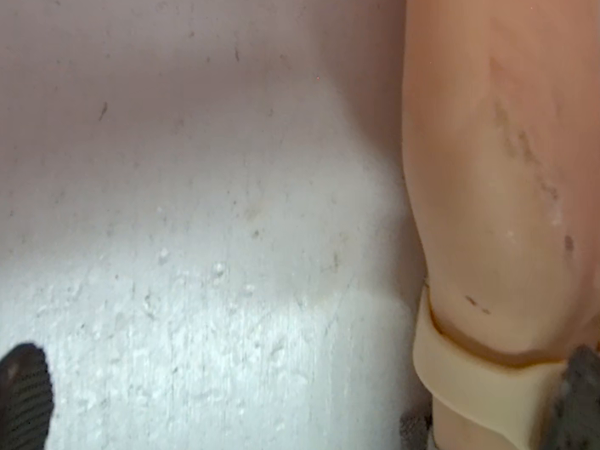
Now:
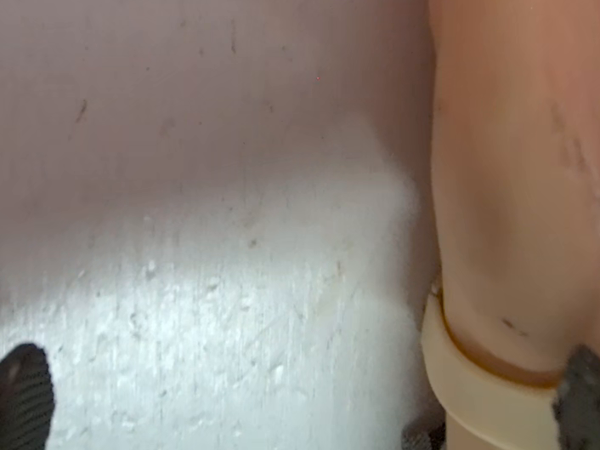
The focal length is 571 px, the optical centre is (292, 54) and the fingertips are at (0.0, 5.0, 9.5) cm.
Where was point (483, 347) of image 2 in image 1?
[458, 328]
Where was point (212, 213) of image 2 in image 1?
[218, 206]
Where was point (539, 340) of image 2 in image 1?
[502, 319]
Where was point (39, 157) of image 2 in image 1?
[65, 152]
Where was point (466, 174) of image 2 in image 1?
[426, 166]
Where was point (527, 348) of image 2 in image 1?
[495, 328]
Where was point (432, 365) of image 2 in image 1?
[417, 348]
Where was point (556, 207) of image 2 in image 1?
[505, 194]
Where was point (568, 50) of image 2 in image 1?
[539, 56]
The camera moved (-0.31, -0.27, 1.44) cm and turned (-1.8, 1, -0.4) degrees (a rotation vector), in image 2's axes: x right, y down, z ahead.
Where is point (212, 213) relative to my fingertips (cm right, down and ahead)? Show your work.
Match in image 1: (218, 206)
Lens distortion: small
Without the rotation = (218, 206) rotated by (1.8, -1, 0.4) degrees = (207, 187)
Parallax in y = 187 - 213 = -26 px
Pixels from centre = 187 - 54 = 133 px
Depth = (focal length × move down - pixels from centre × move ahead) / parallax = (571 × (-0.27) - 133 × 1.44) / (-26) = (-154.17 - 191.52) / (-26) = -345.69 / (-26) = 13.3 cm
Right of the camera ≈ -1.9 cm
Down from the camera ≈ 3.5 cm
From the fingertips = (right, down, depth) - fingertips = (-1.9, 3.5, 13.3) - (0.0, 5.0, 9.5) = (-1.9, -1.5, 3.8) cm
Would closing now pinch that exact spot? no
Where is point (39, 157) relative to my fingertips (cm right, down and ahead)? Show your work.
Match in image 1: (65, 152)
Lens distortion: small
Without the rotation = (65, 152) rotated by (1.8, -1, 0.4) degrees = (54, 133)
Parallax in y = 133 - 157 = -24 px
Pixels from centre = 133 - 54 = 79 px
Depth = (focal length × move down - pixels from centre × move ahead) / parallax = (571 × (-0.27) - 79 × 1.44) / (-24) = (-154.17 - 113.76) / (-24) = -267.93 / (-24) = 11.2 cm
Right of the camera = (x - centre x) × depth / focal length = (39 - 292) × 11.2 / 571 = -5.0 cm
Down from the camera = (y - centre y) × depth / focal length = (157 - 54) × 11.2 / 571 = 2.0 cm
From the fingertips = (right, down, depth) - fingertips = (-5.0, 2.0, 11.2) - (0.0, 5.0, 9.5) = (-5.0, -3.0, 1.7) cm
Would closing now pinch that exact spot? no
